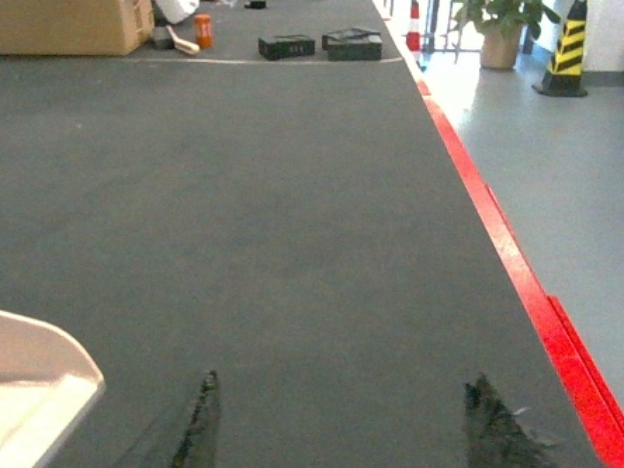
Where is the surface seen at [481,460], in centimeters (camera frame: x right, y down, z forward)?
(2.9, 3.9, 9.5)

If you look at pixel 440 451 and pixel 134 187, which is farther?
pixel 134 187

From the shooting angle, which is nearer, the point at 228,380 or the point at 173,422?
the point at 173,422

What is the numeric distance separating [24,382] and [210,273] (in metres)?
0.330

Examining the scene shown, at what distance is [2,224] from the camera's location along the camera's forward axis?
691mm

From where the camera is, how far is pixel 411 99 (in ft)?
3.832

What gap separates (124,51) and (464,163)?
1008mm

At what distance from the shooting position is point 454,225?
72.0 cm

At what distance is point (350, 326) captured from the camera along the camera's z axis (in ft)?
1.737

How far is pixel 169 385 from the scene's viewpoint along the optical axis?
45.2 centimetres

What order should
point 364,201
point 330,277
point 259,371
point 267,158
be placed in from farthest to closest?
point 267,158
point 364,201
point 330,277
point 259,371

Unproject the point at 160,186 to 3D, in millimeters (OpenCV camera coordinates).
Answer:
(-216, -68, 801)

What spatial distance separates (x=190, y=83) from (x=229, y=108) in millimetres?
213

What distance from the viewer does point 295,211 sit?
29.24 inches

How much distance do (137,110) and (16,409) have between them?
0.915 metres

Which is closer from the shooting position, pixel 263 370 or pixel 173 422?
pixel 173 422

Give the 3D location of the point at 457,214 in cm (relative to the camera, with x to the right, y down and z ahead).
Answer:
(18.9, -2.5, 74.4)

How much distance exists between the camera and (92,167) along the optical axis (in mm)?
857

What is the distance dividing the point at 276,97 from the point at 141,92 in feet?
0.963

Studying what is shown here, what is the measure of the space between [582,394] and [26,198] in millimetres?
706

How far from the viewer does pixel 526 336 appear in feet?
1.722

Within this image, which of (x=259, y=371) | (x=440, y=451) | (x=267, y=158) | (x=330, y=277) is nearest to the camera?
(x=440, y=451)

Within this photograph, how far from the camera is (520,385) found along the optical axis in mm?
467
